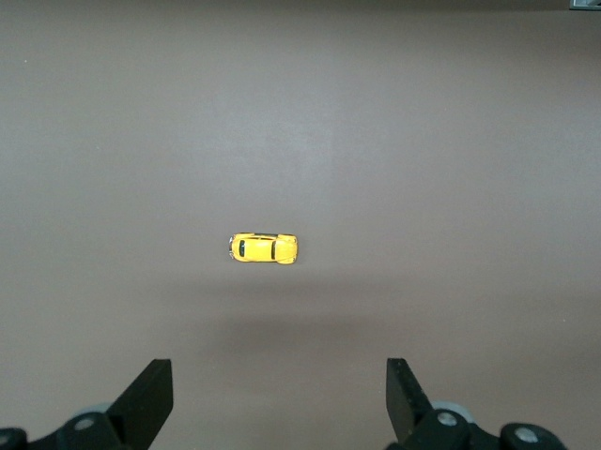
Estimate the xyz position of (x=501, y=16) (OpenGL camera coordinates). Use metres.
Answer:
(0.327, 0.351, -0.595)

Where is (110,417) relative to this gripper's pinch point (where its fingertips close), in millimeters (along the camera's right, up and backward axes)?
(-50, 3, 51)

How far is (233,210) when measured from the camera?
603 millimetres

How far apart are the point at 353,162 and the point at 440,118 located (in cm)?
16.4

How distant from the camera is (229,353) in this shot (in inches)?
24.43

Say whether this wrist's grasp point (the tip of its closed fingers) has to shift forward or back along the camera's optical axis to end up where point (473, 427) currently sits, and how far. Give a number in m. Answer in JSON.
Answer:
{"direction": "back", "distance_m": 0.058}

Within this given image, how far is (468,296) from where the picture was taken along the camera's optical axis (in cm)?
62.8

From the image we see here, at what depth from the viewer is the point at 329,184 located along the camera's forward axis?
1.987 ft

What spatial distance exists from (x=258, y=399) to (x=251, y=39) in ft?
1.982

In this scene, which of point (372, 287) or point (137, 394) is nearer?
point (137, 394)

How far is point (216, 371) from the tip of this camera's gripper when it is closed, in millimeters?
512

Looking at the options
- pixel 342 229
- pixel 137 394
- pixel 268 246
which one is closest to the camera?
pixel 137 394

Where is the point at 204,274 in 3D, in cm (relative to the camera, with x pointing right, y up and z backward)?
(-16.6, -7.6, -60.9)

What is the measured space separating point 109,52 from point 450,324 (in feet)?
2.381

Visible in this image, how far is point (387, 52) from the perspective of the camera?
1.945 feet

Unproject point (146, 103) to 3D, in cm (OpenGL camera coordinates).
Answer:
(-25.5, 20.3, -58.5)

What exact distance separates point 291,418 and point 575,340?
1.709 feet

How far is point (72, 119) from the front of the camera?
583mm

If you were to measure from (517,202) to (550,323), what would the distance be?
0.226m

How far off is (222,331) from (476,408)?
0.471m

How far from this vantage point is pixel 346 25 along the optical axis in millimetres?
587

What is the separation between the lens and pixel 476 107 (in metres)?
0.605

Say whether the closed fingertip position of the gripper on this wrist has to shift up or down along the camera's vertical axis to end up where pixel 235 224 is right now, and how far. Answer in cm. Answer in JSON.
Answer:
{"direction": "up", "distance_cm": 7.0}

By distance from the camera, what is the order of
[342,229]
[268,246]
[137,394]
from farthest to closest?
[342,229]
[268,246]
[137,394]

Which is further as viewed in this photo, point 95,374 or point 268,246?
point 95,374

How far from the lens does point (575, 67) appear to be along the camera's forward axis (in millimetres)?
606

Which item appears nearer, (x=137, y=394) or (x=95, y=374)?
(x=137, y=394)
